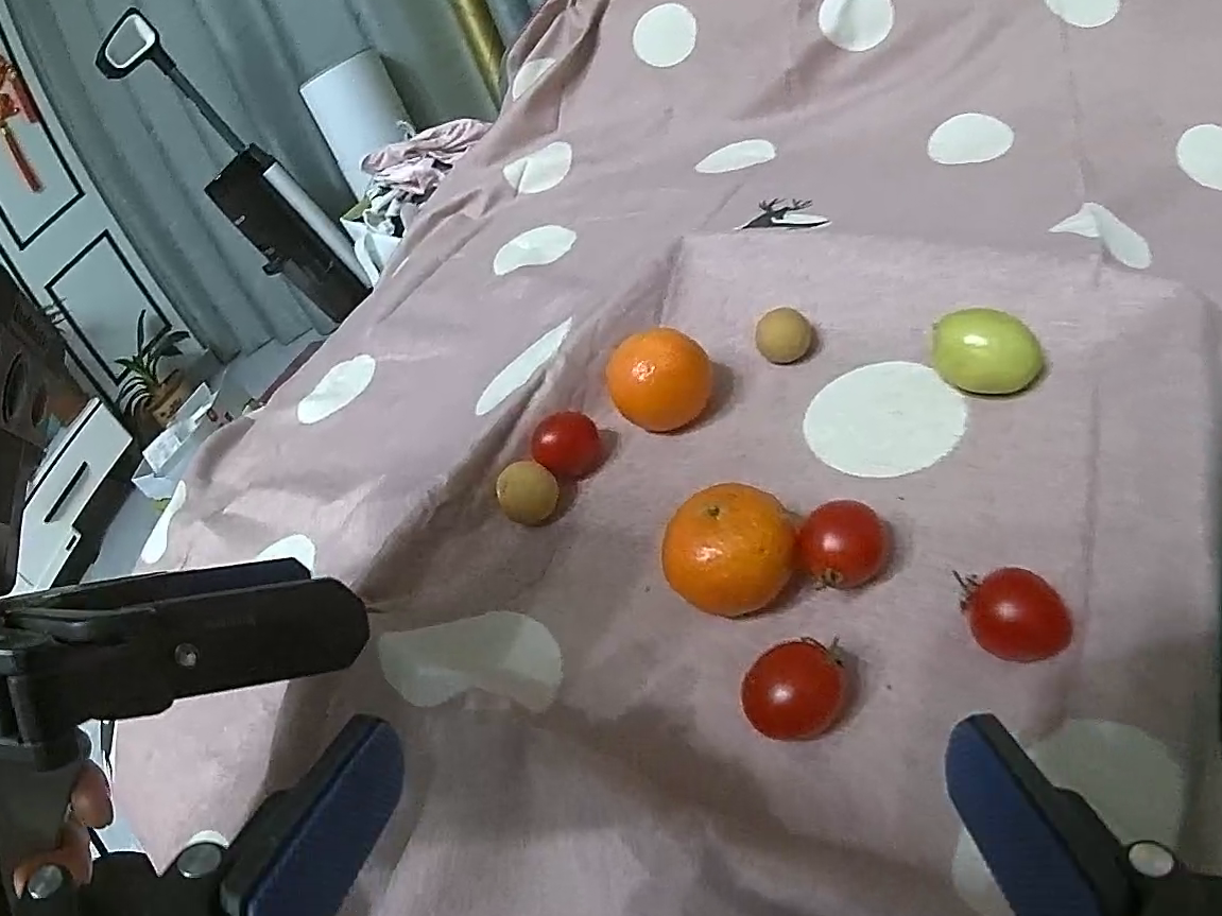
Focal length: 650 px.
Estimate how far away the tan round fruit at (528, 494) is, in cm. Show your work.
Actual size ≈ 2.8 cm
Edge pixels: (503, 469), (550, 516)
Apparent size = √((550 - 503)² + (516 - 469)²) = 66 px
Depth = focal length · actual size / apparent size = 650 · 2.8 / 66 = 27.6 cm
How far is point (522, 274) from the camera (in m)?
0.43
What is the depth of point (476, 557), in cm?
26.9
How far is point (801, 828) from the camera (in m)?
0.16
